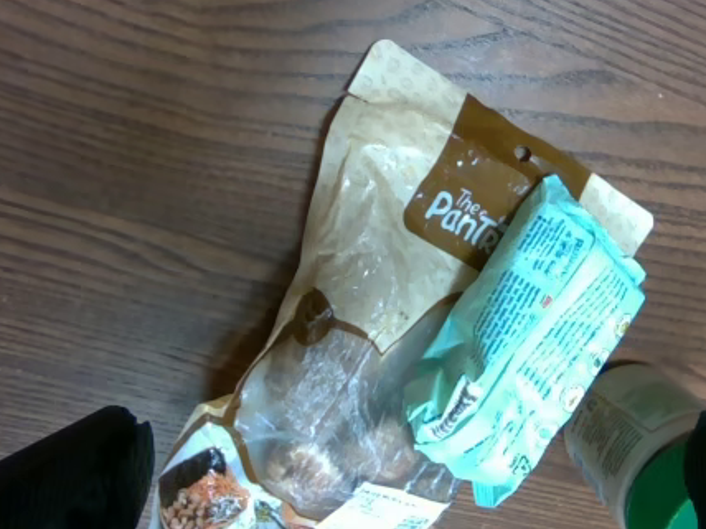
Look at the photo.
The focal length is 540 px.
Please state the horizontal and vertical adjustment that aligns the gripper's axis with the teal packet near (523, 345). right: 5.0 centimetres / down: 5.7 centimetres
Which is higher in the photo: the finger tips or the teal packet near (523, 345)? the teal packet near (523, 345)
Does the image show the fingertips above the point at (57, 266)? no
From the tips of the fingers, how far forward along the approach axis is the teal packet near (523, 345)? roughly 10.5 centimetres
